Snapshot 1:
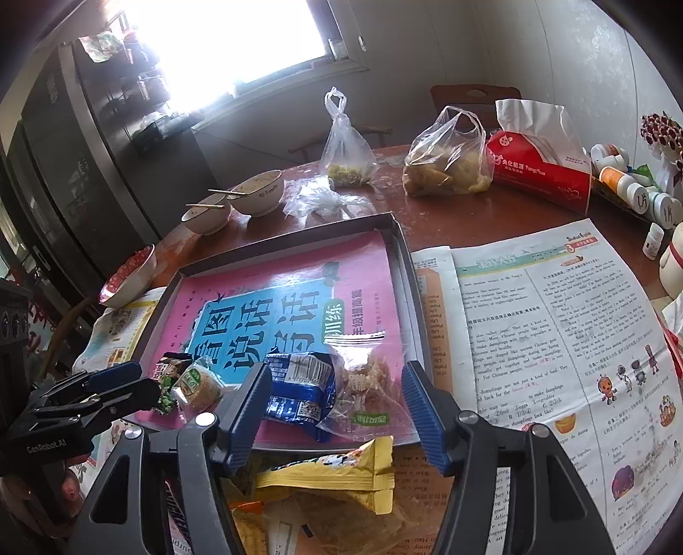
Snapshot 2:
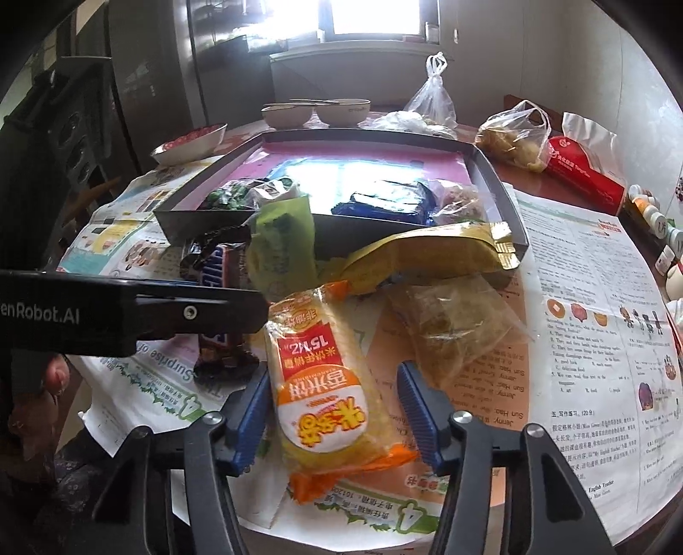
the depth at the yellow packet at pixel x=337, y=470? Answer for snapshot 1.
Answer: About 10.7cm.
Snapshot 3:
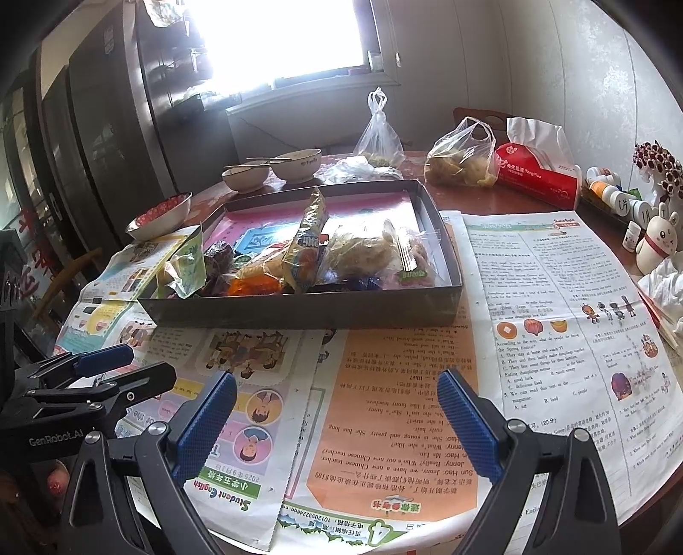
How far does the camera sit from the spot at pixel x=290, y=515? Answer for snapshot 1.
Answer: About 13.1cm.
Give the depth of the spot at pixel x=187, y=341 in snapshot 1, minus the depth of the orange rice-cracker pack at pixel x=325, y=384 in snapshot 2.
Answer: 16.5cm.
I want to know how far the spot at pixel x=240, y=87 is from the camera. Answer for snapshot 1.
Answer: About 92.7cm.
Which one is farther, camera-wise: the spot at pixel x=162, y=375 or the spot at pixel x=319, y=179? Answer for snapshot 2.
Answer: The spot at pixel x=319, y=179.
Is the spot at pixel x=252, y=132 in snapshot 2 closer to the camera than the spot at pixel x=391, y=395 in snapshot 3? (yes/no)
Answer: No.
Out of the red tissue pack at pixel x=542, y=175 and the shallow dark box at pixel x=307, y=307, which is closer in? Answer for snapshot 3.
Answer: The shallow dark box.
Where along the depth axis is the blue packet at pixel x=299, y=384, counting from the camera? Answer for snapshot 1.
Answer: About 16.5cm.
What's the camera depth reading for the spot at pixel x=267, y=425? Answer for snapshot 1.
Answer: About 17.1cm.
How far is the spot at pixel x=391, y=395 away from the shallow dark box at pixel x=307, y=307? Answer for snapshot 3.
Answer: About 8.5cm.
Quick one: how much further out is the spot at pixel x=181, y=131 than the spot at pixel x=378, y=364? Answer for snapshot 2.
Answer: About 57.0cm.
